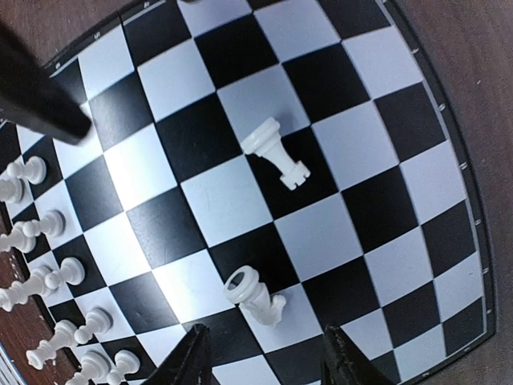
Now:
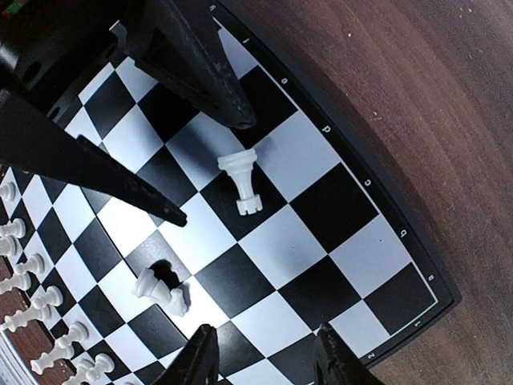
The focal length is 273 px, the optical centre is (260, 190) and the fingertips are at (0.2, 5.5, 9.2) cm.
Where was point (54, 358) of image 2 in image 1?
[56, 346]
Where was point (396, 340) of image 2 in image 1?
[448, 362]
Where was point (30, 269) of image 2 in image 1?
[44, 230]
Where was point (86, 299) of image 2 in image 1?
[124, 285]
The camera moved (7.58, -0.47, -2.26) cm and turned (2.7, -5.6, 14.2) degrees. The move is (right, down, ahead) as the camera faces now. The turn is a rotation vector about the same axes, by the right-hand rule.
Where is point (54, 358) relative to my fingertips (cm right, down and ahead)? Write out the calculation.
In image 1: (56, 346)
Lens distortion: too large to triangulate
Depth by eye ≈ 13.8 cm
Right of the camera ≈ -15.8 cm
Down from the camera ≈ 12.8 cm
From the fingertips = (right, down, depth) - fingertips = (-15.8, 12.8, 13.8) - (0.2, 5.5, 9.2) = (-16.0, 7.3, 4.6) cm
If I closed now, would that point be between the fingertips? no
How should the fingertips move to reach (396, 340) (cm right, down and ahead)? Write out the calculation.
In image 1: (448, 362)
Lens distortion: too large to triangulate
Depth by eye ≈ 12.4 cm
Right of the camera ≈ 7.6 cm
Down from the camera ≈ 8.4 cm
From the fingertips = (right, down, depth) - fingertips = (7.6, 8.4, 12.4) - (0.2, 5.5, 9.2) = (7.4, 2.9, 3.2) cm
If I closed now, would that point be between the fingertips? no
